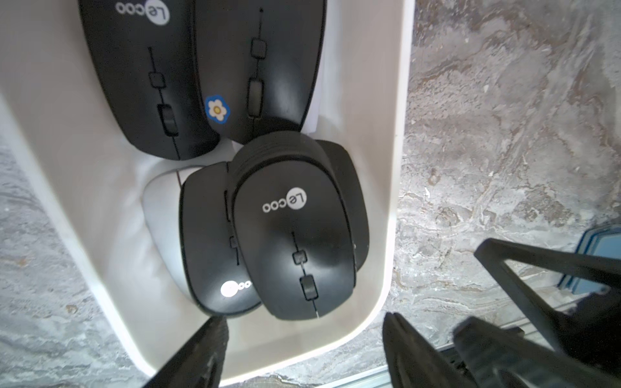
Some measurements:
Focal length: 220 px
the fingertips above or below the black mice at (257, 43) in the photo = below
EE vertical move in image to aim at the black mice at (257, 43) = up
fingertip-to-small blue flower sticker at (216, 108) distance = 9.8 cm
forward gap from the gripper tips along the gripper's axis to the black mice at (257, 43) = 4.4 cm
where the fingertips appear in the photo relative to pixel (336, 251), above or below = below
